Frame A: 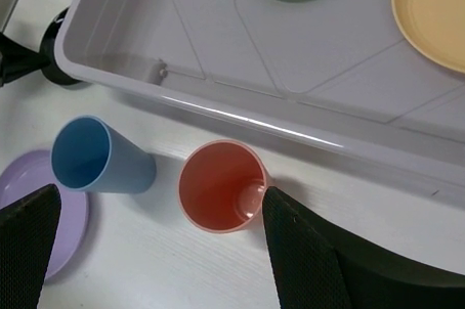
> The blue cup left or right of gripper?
left
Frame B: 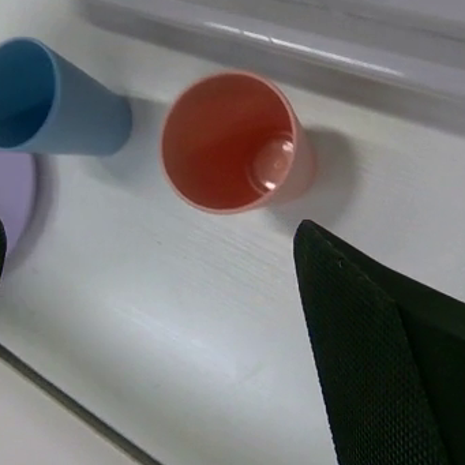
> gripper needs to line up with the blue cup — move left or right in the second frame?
left
